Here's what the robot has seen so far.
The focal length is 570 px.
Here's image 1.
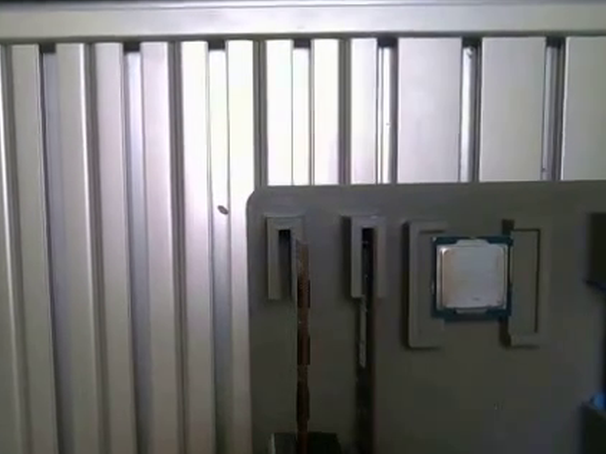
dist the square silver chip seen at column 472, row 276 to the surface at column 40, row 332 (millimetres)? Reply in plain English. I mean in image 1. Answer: I get 205 millimeters.
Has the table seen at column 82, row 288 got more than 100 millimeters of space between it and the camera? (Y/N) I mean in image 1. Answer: Y
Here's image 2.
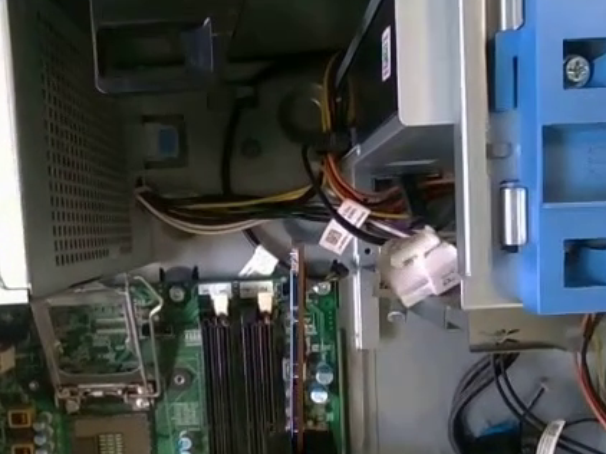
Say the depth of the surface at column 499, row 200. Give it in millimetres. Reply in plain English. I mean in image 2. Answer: It's roughly 138 millimeters from the lens.
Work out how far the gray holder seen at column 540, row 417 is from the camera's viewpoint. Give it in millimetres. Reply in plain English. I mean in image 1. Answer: The camera is 277 millimeters from the gray holder seen at column 540, row 417.
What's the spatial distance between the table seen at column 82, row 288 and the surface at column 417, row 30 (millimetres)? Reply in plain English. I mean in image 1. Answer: Somewhere around 200 millimeters.
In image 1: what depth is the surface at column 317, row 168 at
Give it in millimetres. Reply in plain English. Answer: I'd say 274 millimeters.
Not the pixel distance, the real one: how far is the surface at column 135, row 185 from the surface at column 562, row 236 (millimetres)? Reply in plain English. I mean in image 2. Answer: approx 188 millimeters
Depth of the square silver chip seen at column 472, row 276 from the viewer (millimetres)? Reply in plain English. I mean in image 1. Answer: I'd say 262 millimeters.
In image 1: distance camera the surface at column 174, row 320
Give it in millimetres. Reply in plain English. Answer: Somewhere near 269 millimeters.
